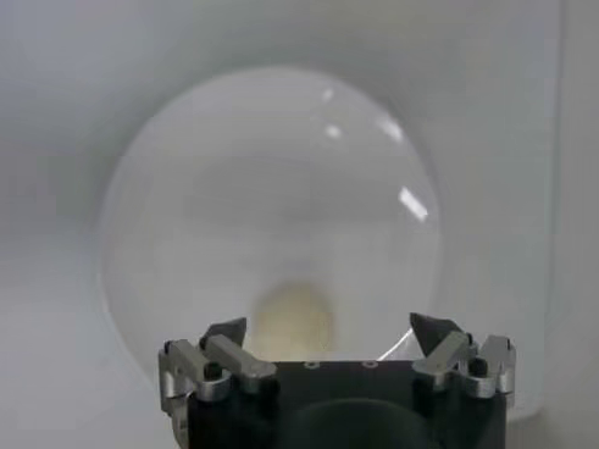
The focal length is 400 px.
depth from camera for the point at (583, 413)
(Unit: inches)
17.8 inches.
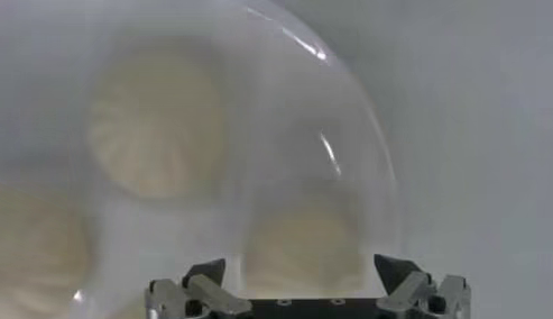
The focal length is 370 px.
depth from camera for the point at (318, 139)
(Unit: inches)
9.9 inches.
